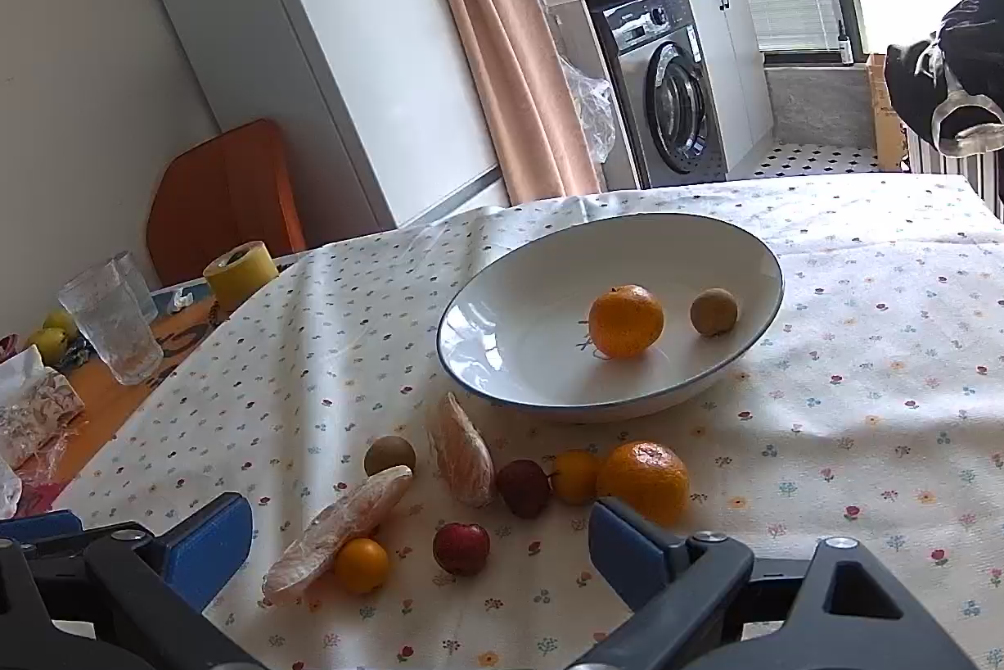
### Knock the small red fruit at (461, 549) into the large orange at (646, 474): which way does the large orange at (646, 474) go on camera, left or right?
right

### If you cut the photo vertically between the small red fruit at (461, 549) and the large orange at (646, 474), would the large orange at (646, 474) be on the left-hand piece?
no

